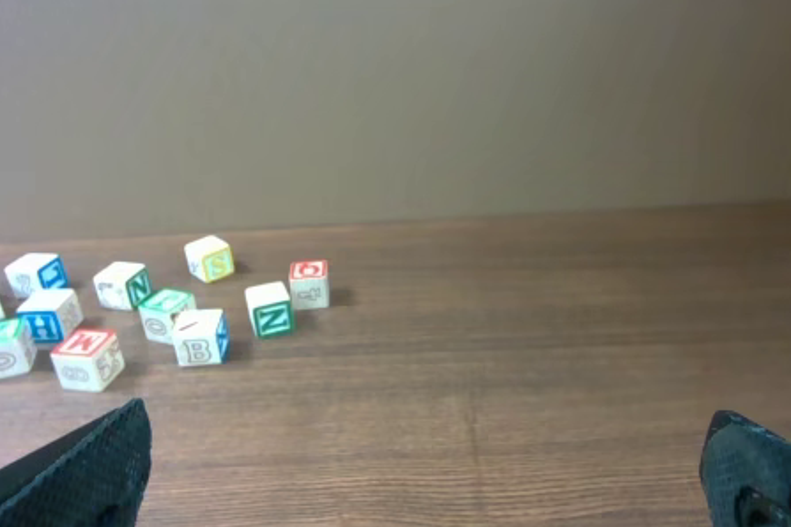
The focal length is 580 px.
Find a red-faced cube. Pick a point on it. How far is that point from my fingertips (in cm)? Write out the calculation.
Where the fingertips would meet: at (424, 439), depth ~ 9.5 cm
Red-faced cube: at (87, 359), depth ~ 38.1 cm
Forward = object depth - fingertip depth = 38.1 - 9.5 = 28.6 cm
Right of the fingertips ~ -22.6 cm
Down from the fingertips ~ 5.3 cm
Distance = sqrt(forward**2 + right**2 + down**2) = sqrt(28.6**2 + (-22.6)**2 + 5.3**2) = 36.8 cm
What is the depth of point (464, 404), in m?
0.373
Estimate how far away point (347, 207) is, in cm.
62.8
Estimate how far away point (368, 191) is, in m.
0.623
